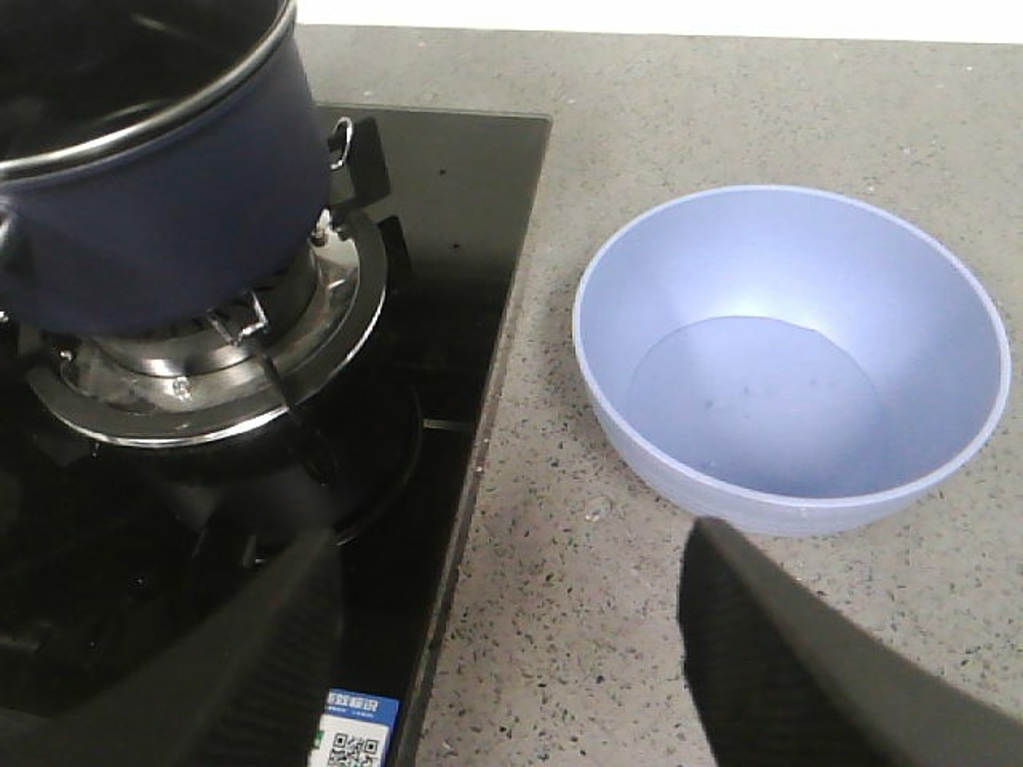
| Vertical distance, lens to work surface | 29 cm |
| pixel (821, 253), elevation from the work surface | 4 cm |
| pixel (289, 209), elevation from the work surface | 9 cm |
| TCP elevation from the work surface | 18 cm |
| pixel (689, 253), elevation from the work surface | 5 cm |
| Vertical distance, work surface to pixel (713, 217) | 6 cm |
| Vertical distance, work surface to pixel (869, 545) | 0 cm |
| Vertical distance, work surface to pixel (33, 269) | 11 cm |
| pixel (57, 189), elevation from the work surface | 14 cm |
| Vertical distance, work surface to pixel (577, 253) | 0 cm |
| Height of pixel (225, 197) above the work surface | 11 cm |
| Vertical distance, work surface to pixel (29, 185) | 14 cm |
